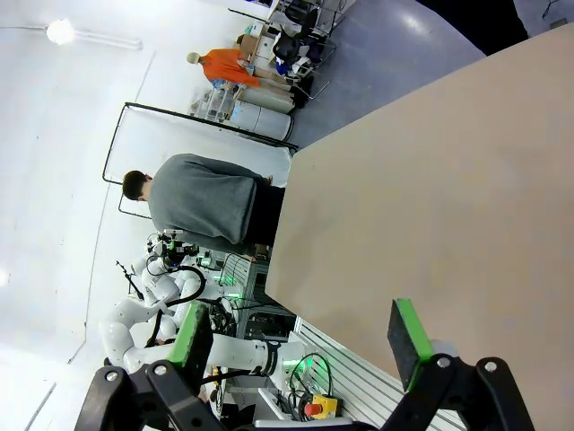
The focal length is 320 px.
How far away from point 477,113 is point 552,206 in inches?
9.06

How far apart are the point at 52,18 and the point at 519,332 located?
5000mm

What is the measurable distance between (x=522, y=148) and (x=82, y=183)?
4044mm

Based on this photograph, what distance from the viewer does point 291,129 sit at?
448.3cm

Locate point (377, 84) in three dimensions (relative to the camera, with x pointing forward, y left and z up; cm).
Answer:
(256.1, -76.4, 116.9)

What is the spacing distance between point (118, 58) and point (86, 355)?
12.410 ft

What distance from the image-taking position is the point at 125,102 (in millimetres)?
3411

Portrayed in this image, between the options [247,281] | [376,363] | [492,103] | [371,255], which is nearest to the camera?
[492,103]

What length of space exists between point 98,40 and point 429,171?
428.7 cm

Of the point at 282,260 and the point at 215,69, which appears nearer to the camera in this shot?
the point at 282,260

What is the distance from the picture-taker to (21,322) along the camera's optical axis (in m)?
3.04

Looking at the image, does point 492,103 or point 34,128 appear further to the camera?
point 34,128

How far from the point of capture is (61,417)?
7.526ft

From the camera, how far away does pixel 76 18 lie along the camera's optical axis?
2941 millimetres

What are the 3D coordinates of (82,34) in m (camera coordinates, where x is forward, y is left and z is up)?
(3.029, 2.600, 2.353)

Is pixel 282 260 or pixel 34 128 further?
pixel 34 128

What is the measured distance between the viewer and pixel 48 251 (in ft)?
10.46

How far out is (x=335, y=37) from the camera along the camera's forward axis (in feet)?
12.26

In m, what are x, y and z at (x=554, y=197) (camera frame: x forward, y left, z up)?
(0.325, -0.351, 0.032)

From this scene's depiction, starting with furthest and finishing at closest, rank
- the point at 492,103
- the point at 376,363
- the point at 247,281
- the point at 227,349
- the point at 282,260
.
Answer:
the point at 247,281 > the point at 282,260 > the point at 227,349 > the point at 376,363 > the point at 492,103

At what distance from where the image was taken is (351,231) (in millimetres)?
808

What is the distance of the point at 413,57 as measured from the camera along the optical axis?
2.12 m

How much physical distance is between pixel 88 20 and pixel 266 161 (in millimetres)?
3091
